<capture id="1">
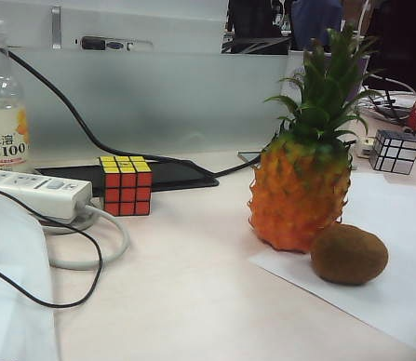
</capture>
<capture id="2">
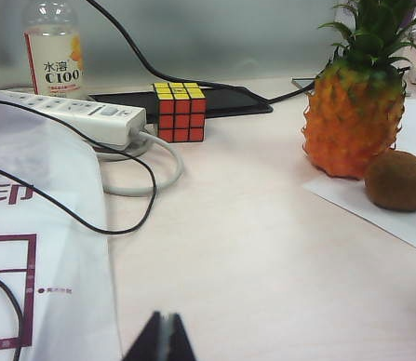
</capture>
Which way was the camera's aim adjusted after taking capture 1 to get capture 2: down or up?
down

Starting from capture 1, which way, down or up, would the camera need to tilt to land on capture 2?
down

